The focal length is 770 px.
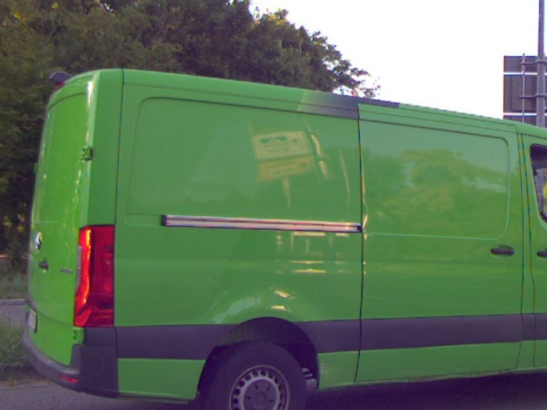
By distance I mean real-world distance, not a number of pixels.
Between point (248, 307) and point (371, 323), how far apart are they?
0.94 metres

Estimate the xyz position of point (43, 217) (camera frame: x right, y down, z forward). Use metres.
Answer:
(-1.44, 0.08, 4.98)

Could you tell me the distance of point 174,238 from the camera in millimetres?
4723

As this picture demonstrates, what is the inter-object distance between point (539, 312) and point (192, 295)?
9.76ft

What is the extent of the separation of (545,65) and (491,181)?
2842 centimetres

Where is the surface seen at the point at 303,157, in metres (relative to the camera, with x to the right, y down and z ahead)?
(0.21, -0.31, 5.15)

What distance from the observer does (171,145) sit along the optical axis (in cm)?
477

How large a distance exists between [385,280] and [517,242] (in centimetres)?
135

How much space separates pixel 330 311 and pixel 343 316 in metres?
0.10

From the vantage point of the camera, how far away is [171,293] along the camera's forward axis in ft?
15.4

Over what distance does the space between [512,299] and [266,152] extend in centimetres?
231

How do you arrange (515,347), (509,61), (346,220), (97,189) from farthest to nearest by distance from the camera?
(509,61)
(515,347)
(346,220)
(97,189)

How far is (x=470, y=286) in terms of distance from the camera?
18.8 ft

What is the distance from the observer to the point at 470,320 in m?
5.68

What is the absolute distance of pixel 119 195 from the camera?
4.60 meters

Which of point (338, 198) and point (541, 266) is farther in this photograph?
point (541, 266)

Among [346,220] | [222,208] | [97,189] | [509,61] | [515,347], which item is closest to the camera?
[97,189]

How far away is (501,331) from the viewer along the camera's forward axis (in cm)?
589

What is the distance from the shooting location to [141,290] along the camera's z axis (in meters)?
4.61

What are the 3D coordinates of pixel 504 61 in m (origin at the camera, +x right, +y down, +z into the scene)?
(9.85, -5.90, 32.11)

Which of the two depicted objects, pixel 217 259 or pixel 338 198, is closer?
pixel 217 259

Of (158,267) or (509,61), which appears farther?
(509,61)

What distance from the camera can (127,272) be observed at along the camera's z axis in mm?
4576
